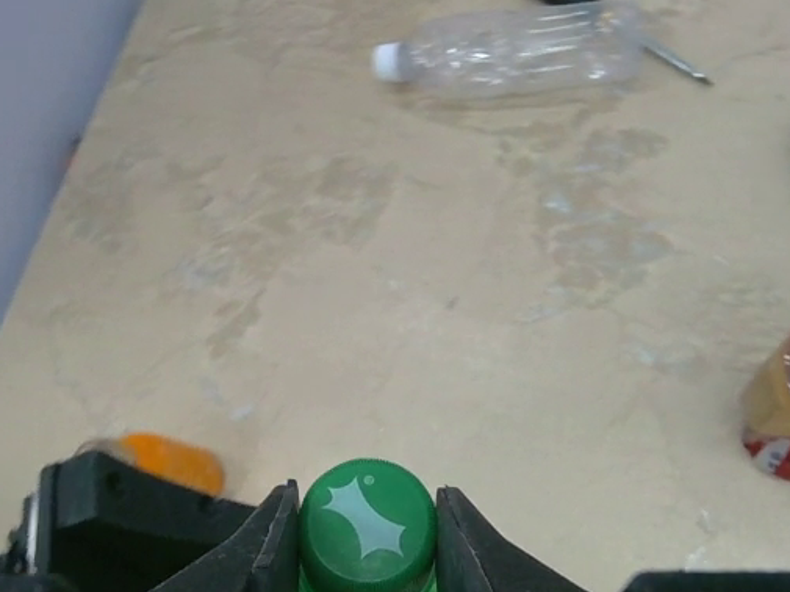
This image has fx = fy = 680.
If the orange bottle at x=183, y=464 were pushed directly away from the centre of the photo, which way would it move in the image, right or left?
left
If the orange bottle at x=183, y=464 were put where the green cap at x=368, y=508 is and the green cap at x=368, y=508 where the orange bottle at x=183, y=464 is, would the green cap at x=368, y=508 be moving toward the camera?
no
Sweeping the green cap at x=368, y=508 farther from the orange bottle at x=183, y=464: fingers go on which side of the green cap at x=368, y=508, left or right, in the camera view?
left
